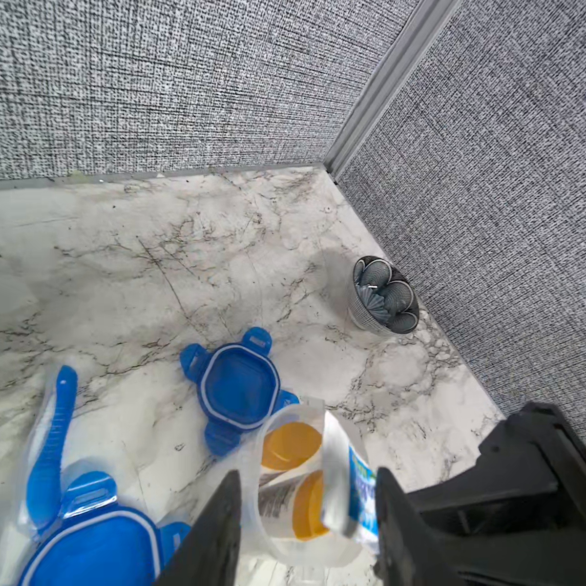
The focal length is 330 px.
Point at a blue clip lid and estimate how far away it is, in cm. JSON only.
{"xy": [234, 373], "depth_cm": 33.0}
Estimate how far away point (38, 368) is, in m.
0.25
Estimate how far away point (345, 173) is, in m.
0.68
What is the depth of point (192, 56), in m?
0.36
